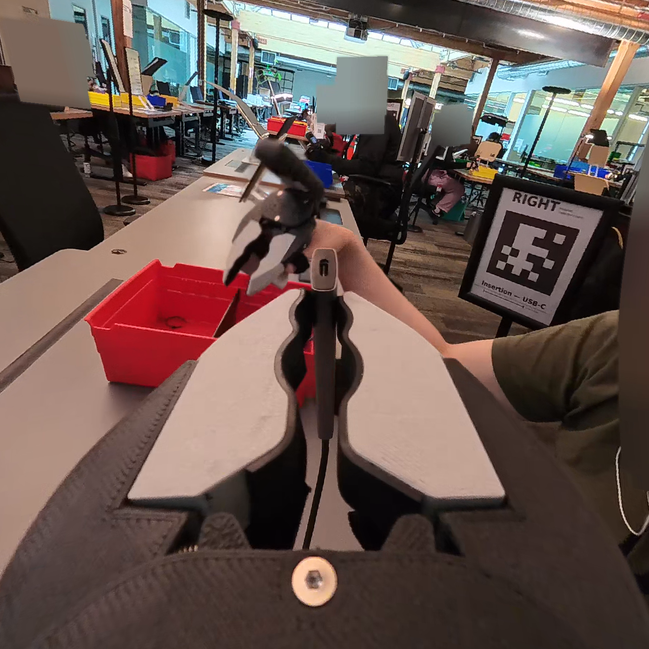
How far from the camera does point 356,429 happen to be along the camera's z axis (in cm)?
7.6

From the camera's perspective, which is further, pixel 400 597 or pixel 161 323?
pixel 161 323

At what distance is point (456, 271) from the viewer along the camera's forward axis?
344.9 centimetres

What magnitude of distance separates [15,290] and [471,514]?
0.830m

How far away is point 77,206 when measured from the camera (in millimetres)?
1133

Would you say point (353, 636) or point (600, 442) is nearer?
point (353, 636)

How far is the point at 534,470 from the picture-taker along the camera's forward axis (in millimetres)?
68

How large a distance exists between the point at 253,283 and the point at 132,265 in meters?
0.520

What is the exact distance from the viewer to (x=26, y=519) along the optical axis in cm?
34.2

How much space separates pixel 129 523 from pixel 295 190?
470mm

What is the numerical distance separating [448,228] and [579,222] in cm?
444.1

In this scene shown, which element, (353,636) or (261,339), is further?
(261,339)

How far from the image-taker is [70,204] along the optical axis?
3.611 ft

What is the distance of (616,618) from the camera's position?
1.97 inches

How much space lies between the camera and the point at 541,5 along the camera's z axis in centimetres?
485.4

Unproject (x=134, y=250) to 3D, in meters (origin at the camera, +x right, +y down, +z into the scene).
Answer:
(-0.492, -0.194, 0.964)

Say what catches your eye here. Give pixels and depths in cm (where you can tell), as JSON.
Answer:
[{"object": "slim dark USB-C hub", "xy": [323, 362], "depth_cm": 13.9}, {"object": "framed marker sign", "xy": [537, 251], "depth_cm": 81.2}, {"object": "grey table", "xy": [1, 357], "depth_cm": 51.1}, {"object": "red bin", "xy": [150, 323]}, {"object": "black chair", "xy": [20, 174], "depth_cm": 90.9}]

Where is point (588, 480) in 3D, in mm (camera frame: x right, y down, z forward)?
(272, 160, 388)
